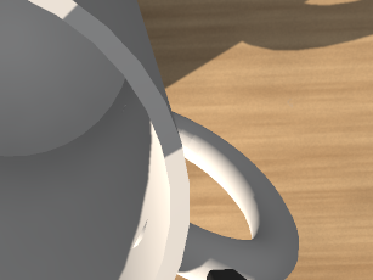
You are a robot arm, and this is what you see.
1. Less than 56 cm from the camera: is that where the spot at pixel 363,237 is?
yep
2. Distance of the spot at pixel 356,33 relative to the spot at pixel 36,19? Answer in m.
approx 0.095 m
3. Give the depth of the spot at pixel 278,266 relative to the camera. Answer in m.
Its depth is about 0.135 m.
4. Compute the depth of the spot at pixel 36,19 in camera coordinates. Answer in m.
Roughly 0.191 m from the viewpoint.
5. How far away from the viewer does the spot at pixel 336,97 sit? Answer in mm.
217 mm.
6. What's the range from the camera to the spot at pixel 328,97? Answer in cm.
Roughly 21.7 cm from the viewpoint.
